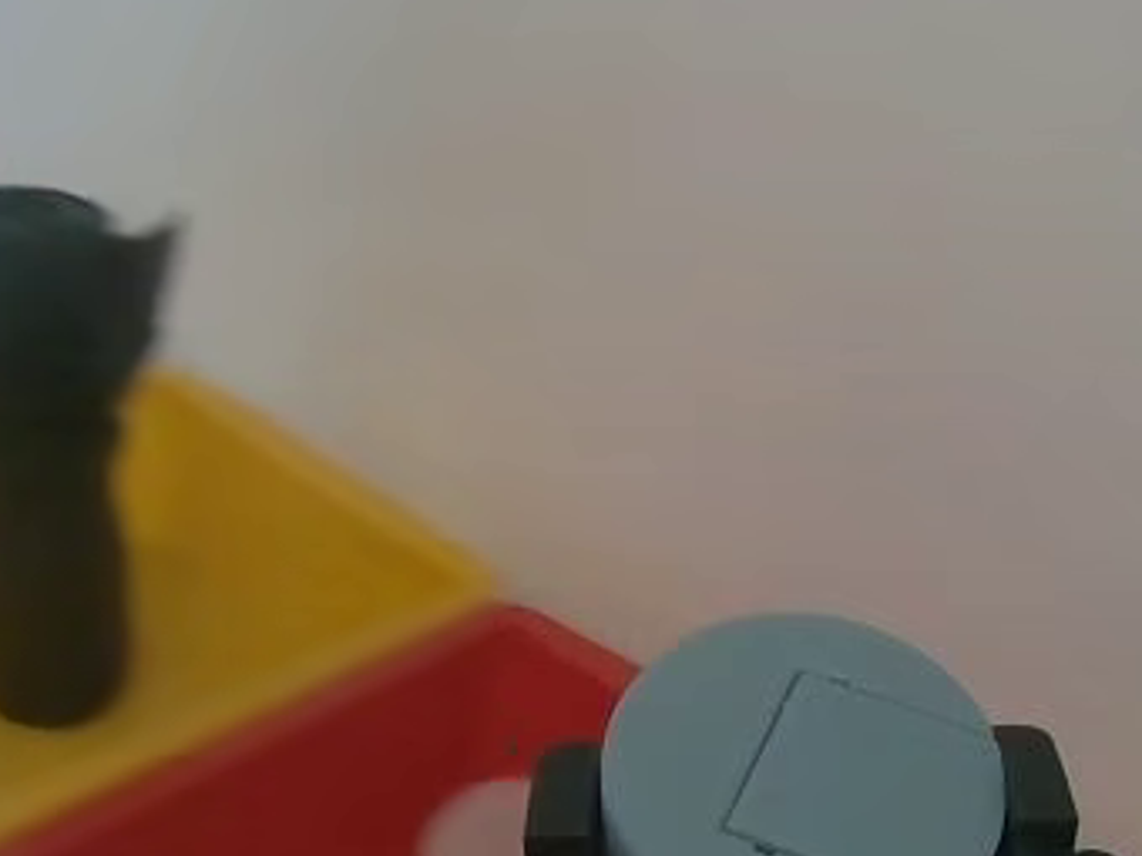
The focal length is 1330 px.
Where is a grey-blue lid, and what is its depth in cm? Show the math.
Pixel: (804, 773)
Endpoints: (606, 824), (999, 824)
Size in the image = 999 - 606 = 393 px
Real size ≈ 4.6 cm
Depth = focal length · real size / size in the image = 1330 · 4.6 / 393 = 15.6 cm
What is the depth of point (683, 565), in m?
0.452
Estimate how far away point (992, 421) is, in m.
0.354
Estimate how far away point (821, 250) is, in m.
0.374
